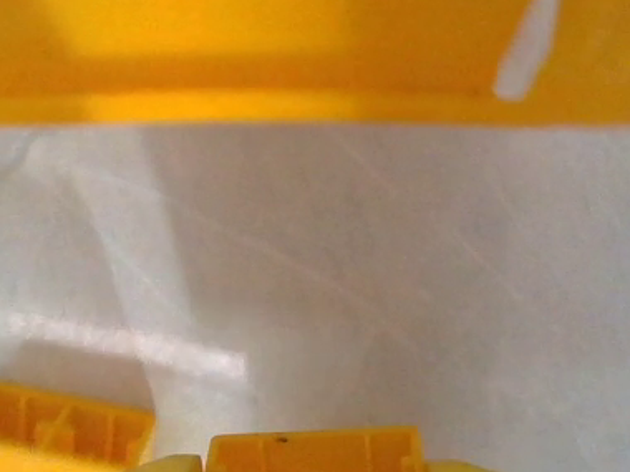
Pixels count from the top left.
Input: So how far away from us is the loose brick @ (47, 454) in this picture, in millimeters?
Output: 103 mm.
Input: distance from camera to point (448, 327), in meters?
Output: 0.107 m.
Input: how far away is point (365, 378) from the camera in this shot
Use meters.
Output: 0.111 m.
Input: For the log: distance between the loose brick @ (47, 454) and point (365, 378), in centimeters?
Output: 5.3 cm.
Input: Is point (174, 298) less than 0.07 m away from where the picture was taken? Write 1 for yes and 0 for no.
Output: 0
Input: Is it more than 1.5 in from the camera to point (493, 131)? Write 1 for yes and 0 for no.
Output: 1
